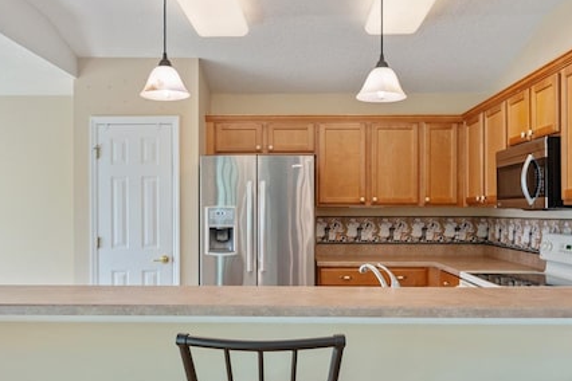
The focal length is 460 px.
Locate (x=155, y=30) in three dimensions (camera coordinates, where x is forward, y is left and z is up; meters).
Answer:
(3.38, 0.94, 1.15)

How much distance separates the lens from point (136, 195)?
369cm

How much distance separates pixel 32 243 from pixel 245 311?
3.41m

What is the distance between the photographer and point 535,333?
5.32ft

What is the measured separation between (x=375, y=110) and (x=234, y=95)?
4.40 ft

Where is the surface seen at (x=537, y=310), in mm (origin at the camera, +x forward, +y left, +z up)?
(1475, -815, -390)

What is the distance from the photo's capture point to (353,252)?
4.42 metres

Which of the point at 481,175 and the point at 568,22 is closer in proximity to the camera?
the point at 568,22

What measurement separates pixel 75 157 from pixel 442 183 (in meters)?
3.14

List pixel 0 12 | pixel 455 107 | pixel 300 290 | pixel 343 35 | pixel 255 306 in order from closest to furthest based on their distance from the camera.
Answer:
pixel 255 306
pixel 300 290
pixel 0 12
pixel 343 35
pixel 455 107

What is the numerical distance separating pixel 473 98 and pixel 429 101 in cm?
42

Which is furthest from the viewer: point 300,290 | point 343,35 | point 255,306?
point 343,35

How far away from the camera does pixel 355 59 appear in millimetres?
3840

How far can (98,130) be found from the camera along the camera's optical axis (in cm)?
370

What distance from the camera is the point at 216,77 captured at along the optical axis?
4.09 m

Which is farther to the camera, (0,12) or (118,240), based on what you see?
(118,240)

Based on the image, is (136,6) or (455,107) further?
(455,107)

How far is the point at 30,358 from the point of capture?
1638 millimetres

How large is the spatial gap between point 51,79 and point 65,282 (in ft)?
5.76

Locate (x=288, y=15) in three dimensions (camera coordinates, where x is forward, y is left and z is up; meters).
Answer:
(3.27, -0.01, 1.21)

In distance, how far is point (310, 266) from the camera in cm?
360

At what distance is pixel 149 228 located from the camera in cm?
367

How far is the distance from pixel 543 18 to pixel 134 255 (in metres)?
3.51
